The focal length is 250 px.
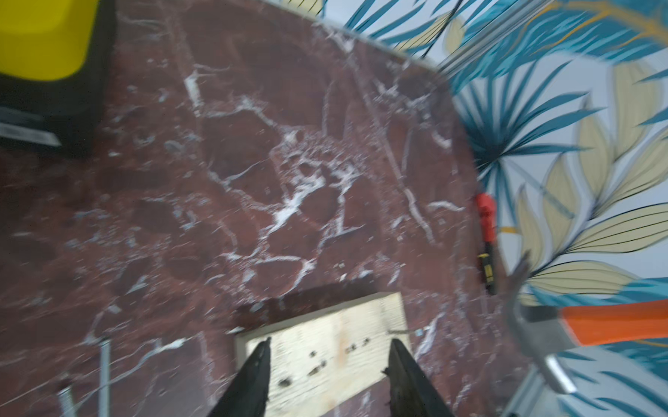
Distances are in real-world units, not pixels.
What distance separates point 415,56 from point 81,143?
69.4cm

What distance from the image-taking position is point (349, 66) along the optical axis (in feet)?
1.48

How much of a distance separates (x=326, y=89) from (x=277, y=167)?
0.548 feet

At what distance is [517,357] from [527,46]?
25.61 inches

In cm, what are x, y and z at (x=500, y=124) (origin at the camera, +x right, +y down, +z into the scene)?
(42.0, -20.1, 64.7)

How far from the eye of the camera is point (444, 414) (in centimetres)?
6.3

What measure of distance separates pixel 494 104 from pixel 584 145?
0.21 metres

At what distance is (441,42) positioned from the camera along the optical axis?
63.1cm

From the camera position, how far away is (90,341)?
0.19 m

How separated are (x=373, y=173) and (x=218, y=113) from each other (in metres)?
0.24

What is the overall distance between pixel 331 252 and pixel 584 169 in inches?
22.69

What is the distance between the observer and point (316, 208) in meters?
0.34

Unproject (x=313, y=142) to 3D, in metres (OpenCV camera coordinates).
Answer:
(-0.030, -0.090, 0.362)

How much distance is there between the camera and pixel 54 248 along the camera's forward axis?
0.19 metres

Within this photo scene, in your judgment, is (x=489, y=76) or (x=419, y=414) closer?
(x=419, y=414)

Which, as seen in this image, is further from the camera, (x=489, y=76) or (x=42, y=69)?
(x=489, y=76)

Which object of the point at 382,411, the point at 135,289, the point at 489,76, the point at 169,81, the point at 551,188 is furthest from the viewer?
the point at 489,76

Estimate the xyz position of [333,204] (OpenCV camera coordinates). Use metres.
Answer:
(-0.001, -0.006, 0.356)

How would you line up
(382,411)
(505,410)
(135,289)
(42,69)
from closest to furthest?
1. (42,69)
2. (135,289)
3. (382,411)
4. (505,410)

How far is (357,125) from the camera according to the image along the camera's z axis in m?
0.43

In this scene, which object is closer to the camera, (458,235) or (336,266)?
(336,266)

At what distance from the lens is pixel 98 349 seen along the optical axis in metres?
0.19

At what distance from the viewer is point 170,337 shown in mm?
216
